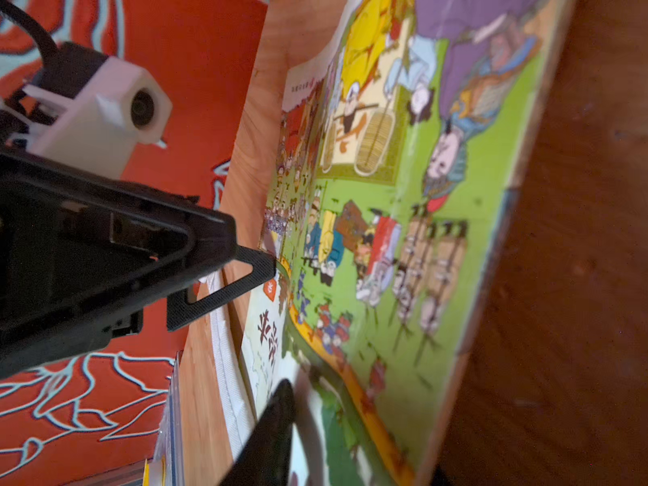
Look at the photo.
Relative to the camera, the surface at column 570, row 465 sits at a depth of 6.0 cm.
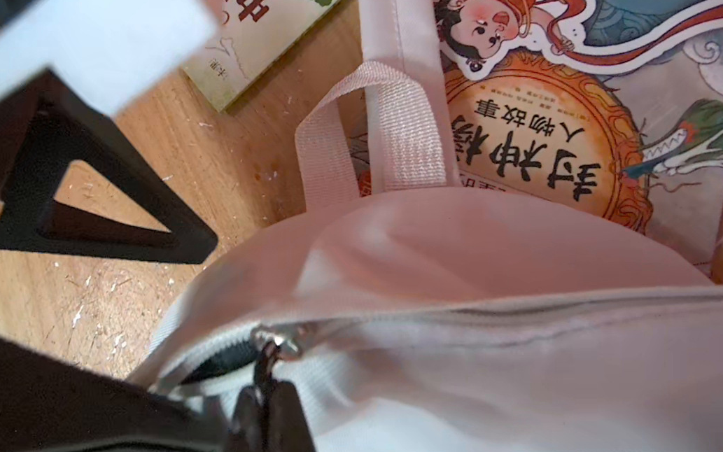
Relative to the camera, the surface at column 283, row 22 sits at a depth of 26.5 cm.
